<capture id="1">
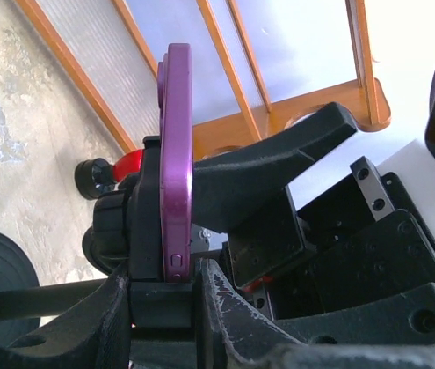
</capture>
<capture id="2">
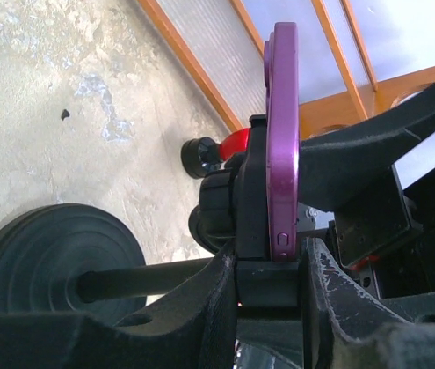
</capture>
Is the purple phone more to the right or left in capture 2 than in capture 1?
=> Right.
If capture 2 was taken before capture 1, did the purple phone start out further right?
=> Yes.
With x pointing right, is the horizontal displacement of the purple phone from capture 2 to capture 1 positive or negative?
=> Negative.
